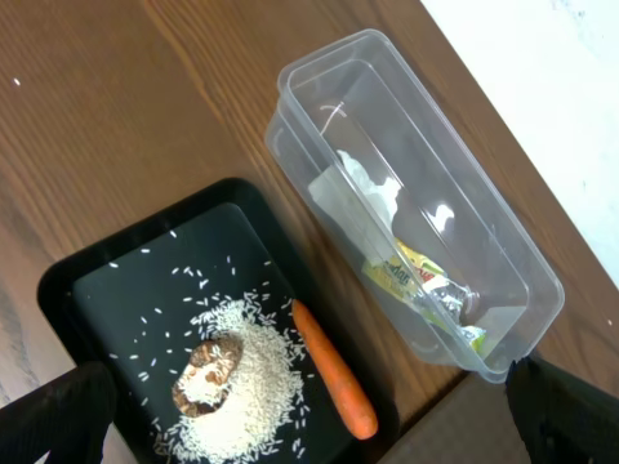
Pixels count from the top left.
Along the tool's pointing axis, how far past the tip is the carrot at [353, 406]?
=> 19.1cm
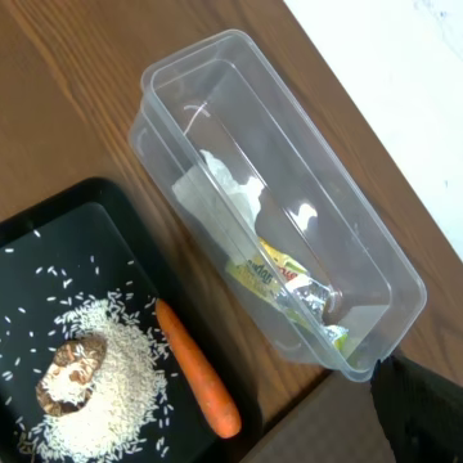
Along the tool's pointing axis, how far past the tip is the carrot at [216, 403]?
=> 19.3cm
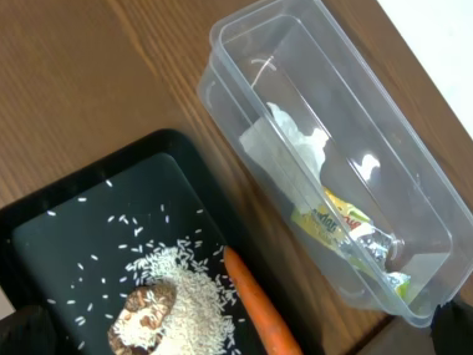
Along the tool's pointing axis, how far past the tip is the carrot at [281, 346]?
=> 19.3cm
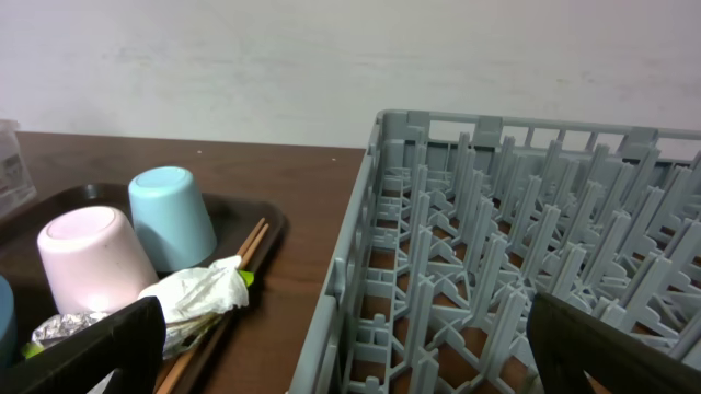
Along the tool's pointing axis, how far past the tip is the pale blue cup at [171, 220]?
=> 20.9cm
